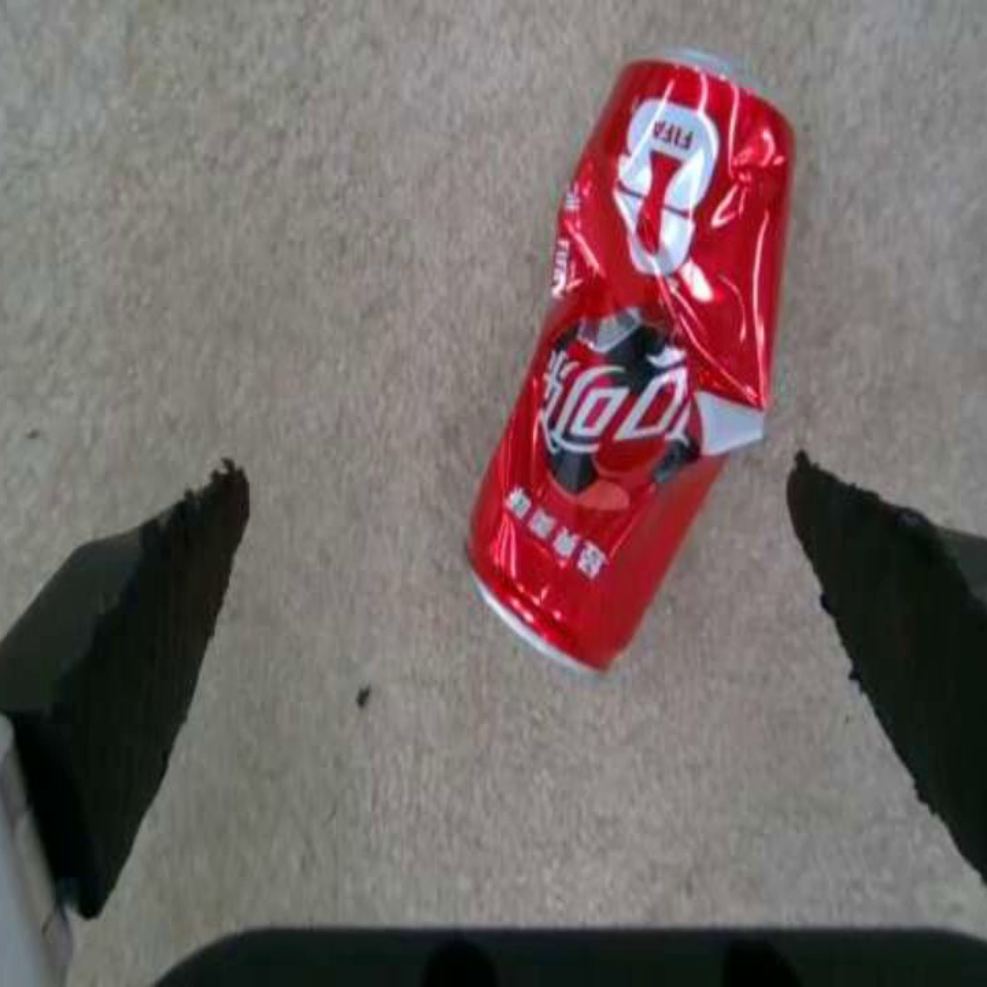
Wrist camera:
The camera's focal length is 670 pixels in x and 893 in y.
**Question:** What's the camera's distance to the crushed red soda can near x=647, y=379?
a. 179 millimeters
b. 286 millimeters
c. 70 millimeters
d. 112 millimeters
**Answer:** a

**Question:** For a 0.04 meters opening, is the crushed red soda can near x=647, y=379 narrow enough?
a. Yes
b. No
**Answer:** b

